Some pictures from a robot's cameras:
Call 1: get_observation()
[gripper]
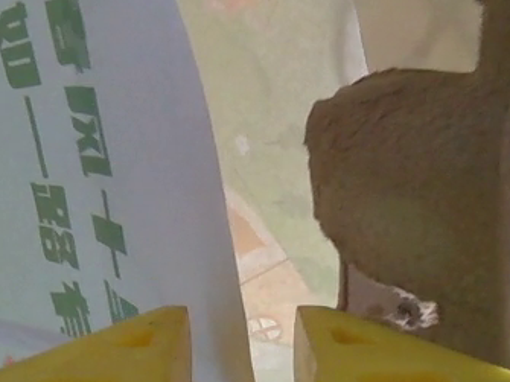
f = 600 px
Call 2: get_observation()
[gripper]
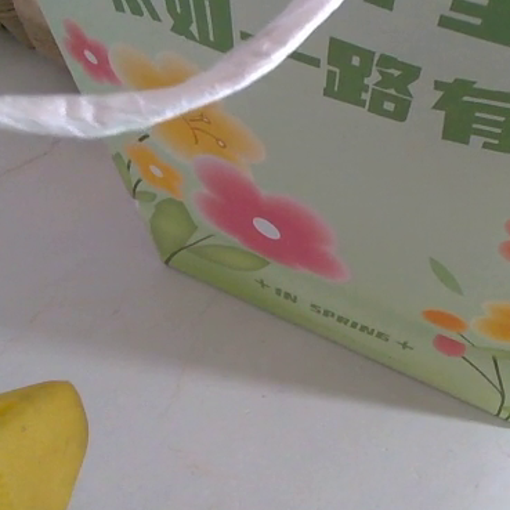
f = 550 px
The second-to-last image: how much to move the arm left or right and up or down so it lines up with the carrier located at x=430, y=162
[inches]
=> 1.1 inches right, 1.1 inches up
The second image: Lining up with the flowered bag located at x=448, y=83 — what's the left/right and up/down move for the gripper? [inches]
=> 0.8 inches right, 1.8 inches up
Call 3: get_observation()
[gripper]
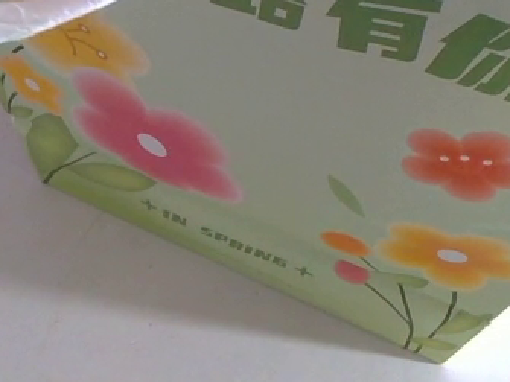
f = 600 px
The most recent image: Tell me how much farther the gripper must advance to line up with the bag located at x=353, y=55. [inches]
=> 2.1 inches
